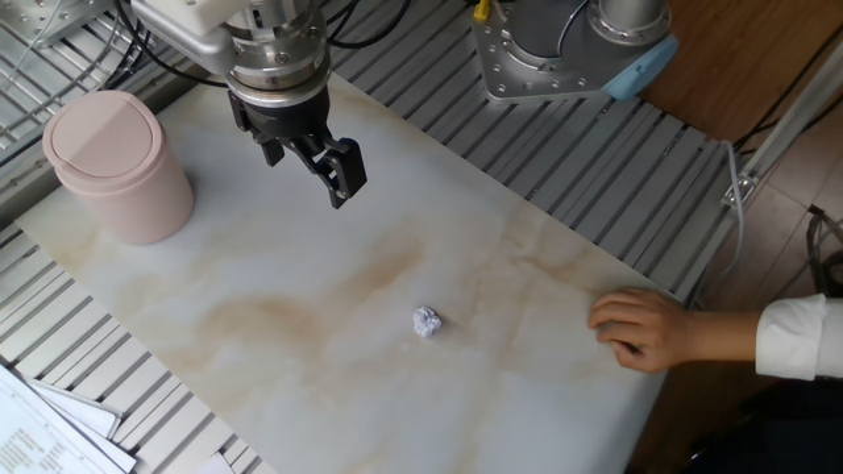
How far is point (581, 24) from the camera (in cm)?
88.8
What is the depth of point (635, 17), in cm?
79.5
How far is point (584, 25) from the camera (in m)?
0.883
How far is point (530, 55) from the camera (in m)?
0.999
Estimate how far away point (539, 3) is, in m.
0.912
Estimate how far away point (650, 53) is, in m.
0.843
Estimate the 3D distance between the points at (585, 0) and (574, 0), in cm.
1.5
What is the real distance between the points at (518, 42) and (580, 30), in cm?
13.2
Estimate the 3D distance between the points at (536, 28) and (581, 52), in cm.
8.9
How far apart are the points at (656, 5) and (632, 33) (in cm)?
4.9
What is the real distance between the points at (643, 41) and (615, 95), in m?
0.094
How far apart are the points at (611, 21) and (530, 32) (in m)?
0.171
